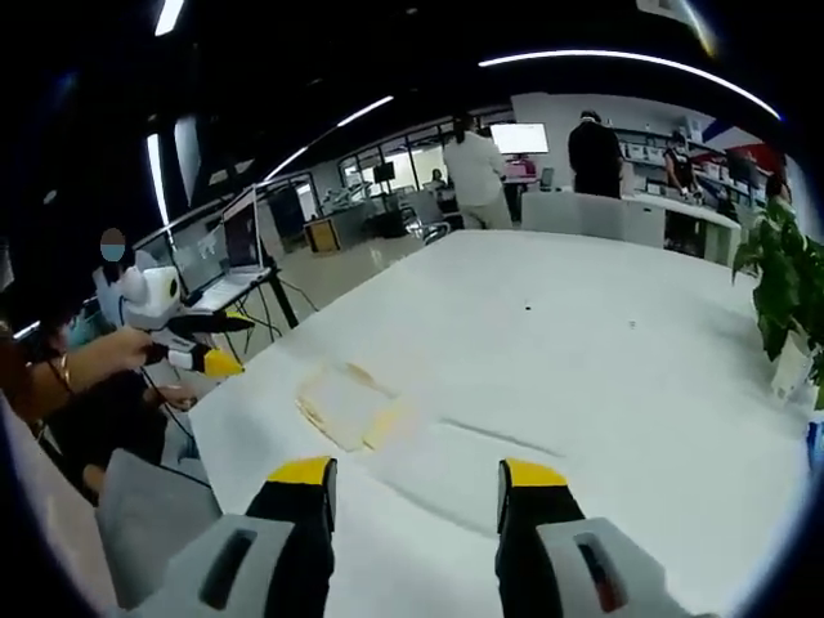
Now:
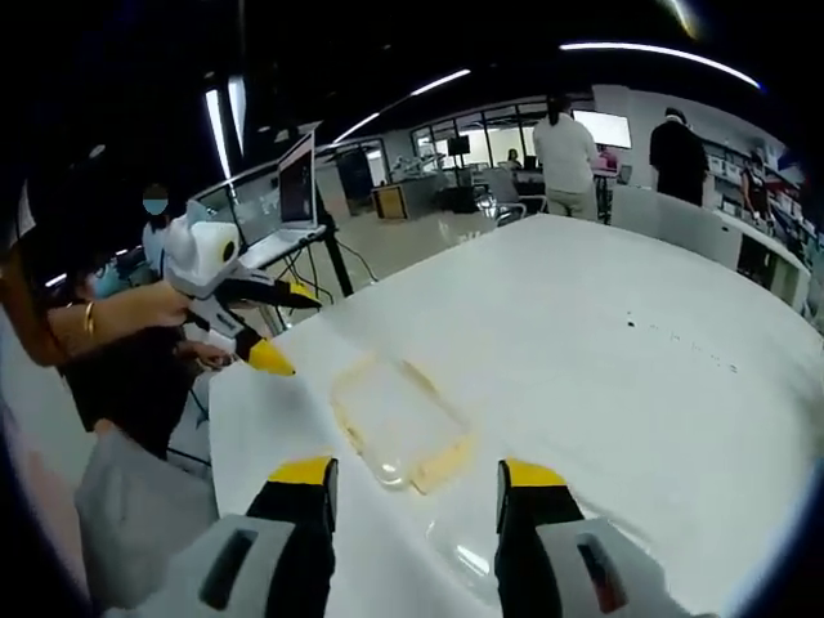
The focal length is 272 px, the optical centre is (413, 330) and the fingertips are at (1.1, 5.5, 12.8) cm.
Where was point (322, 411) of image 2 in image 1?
[291, 413]
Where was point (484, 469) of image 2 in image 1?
[425, 435]
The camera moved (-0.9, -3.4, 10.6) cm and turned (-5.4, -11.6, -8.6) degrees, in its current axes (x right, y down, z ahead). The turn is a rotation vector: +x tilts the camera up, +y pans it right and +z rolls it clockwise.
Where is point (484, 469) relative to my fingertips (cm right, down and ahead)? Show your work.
Same point in image 1: (425, 435)
Lens distortion: too large to triangulate
Depth ≈ 22.0 cm
Right of the camera ≈ 6.5 cm
Down from the camera ≈ 12.7 cm
From the fingertips = (right, down, depth) - fingertips = (6.5, 12.7, 22.0) - (1.1, 5.5, 12.8) = (5.4, 7.2, 9.2) cm
Between the fingers? no
